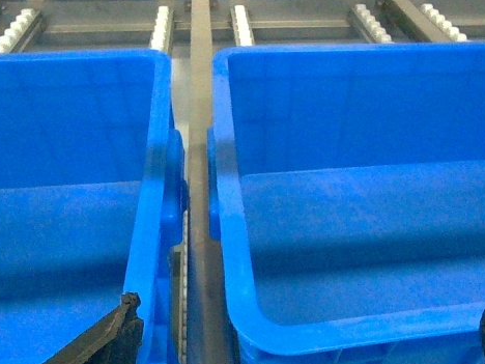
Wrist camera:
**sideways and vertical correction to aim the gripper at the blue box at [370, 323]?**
3.5 centimetres right, then 7.1 centimetres down

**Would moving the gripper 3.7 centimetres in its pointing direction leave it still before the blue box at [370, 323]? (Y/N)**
Y

